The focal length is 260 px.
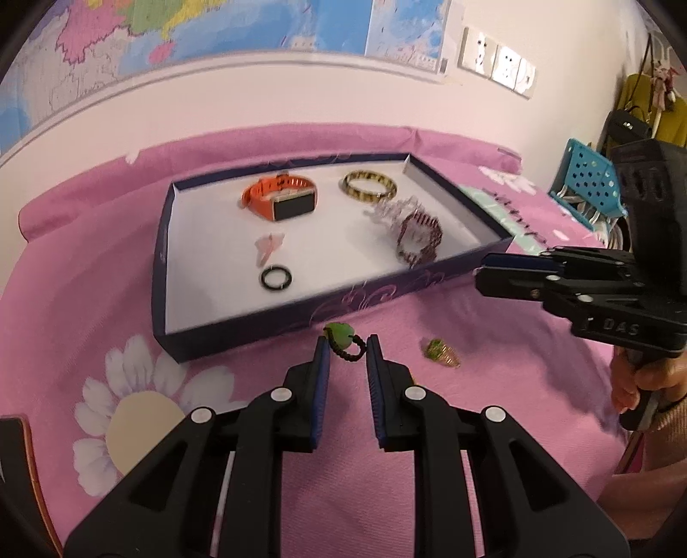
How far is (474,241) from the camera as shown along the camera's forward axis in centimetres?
25.2

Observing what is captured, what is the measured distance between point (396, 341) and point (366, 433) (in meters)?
0.062

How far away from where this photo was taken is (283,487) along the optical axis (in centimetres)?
9.5

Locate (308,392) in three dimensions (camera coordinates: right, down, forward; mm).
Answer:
(-13, 39, 82)

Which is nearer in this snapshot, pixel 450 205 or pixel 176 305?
pixel 176 305

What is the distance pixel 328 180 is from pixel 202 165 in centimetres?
17.3

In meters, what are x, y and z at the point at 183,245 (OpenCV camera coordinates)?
(-0.139, -0.027, 0.194)

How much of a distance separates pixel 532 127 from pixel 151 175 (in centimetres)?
80.4

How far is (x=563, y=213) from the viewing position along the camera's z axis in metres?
0.368

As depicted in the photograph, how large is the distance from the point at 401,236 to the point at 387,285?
78 mm

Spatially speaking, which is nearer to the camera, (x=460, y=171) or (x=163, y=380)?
(x=163, y=380)

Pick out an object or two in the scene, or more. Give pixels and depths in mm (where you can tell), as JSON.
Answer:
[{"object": "green-beaded ring", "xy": [343, 339]}, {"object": "tray", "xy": [240, 332], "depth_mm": 135}]

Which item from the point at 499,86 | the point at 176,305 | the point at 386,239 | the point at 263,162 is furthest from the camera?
the point at 499,86

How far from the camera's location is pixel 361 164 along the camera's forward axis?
0.303 meters

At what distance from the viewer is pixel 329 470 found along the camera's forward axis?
4.15 inches

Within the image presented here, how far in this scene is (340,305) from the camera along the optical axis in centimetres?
15.9

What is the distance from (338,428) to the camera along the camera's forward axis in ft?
0.401

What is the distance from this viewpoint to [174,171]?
27.5cm
